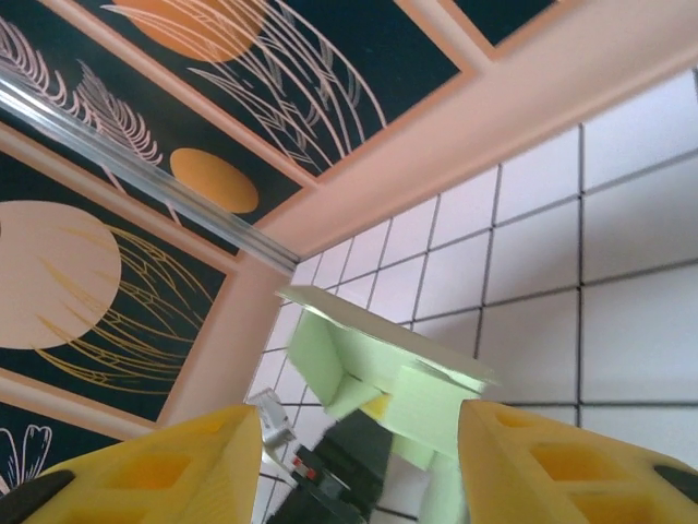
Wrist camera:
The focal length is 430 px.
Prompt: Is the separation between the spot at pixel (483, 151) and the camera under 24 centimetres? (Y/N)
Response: N

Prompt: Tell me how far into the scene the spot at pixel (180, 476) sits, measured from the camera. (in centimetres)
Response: 6.4 centimetres

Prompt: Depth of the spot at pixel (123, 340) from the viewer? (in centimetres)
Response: 75.3 centimetres

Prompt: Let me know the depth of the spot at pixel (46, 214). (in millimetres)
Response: 731 millimetres

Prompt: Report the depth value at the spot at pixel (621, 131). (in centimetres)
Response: 40.6 centimetres

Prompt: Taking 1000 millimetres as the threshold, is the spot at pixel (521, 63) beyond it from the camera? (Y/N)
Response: N

